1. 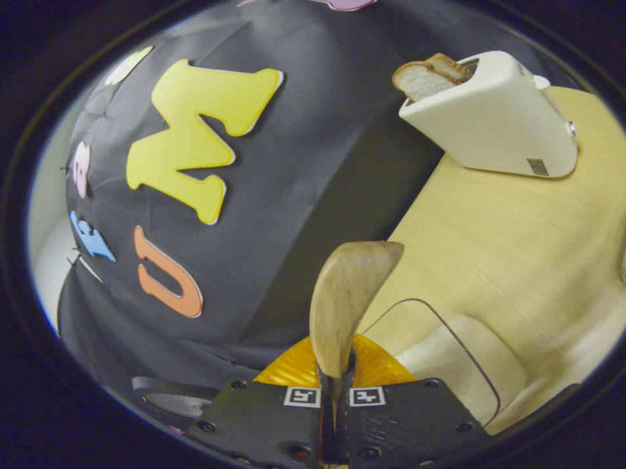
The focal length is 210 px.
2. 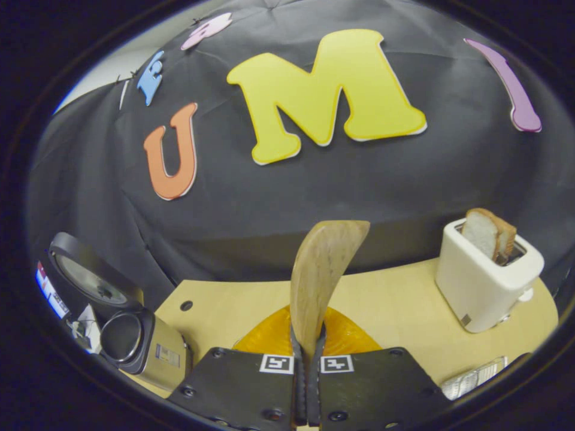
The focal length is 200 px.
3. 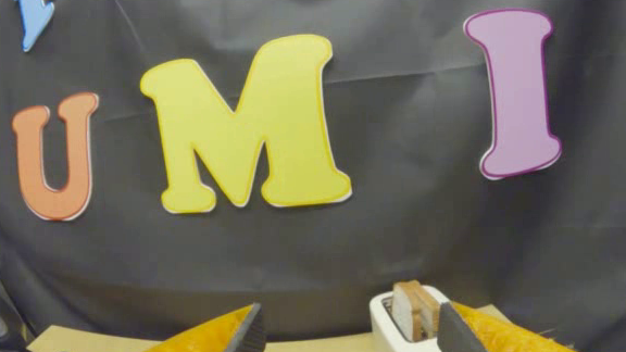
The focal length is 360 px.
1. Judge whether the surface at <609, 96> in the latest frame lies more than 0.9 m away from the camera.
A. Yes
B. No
B
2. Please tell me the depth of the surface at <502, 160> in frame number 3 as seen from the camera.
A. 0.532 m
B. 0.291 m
A
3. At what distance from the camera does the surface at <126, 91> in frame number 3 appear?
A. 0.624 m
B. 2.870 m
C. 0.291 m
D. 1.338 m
A
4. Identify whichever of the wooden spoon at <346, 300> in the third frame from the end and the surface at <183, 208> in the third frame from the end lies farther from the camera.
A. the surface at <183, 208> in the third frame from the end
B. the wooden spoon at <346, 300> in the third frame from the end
A
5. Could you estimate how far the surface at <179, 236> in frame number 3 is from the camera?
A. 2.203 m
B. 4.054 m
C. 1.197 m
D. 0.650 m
D
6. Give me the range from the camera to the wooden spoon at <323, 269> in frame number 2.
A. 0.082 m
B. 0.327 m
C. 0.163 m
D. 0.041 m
A
